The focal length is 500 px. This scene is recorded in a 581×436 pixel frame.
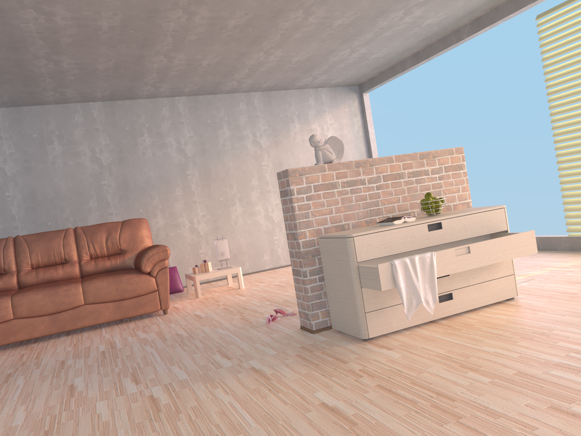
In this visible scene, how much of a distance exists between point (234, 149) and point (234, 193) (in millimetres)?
596

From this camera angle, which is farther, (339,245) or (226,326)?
(226,326)

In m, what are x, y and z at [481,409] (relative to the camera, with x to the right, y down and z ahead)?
(0.68, 0.68, 1.79)

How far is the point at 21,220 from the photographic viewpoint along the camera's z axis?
19.2 feet

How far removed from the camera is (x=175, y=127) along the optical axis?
656cm

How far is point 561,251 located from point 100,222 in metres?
5.10

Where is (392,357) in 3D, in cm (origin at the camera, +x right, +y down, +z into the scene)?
(51, 69, 250)

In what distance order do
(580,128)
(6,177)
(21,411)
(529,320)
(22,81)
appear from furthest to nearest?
(6,177), (22,81), (580,128), (529,320), (21,411)

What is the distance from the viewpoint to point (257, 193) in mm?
6942

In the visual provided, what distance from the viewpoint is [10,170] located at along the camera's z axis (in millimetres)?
5824

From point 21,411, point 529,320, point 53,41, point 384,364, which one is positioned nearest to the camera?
point 384,364

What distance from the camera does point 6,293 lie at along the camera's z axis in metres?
4.51

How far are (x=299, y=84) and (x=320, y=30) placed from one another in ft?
6.72

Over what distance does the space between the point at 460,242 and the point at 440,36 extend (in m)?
3.37

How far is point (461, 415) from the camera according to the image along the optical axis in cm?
177

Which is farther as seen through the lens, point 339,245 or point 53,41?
point 53,41

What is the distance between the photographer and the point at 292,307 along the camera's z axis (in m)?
4.13

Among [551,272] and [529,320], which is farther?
[551,272]

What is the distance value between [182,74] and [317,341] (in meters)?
3.78

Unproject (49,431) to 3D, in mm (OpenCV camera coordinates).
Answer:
(-1070, 947, 2236)

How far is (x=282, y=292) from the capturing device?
497 centimetres

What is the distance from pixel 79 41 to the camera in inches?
167

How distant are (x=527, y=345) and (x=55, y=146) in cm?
555
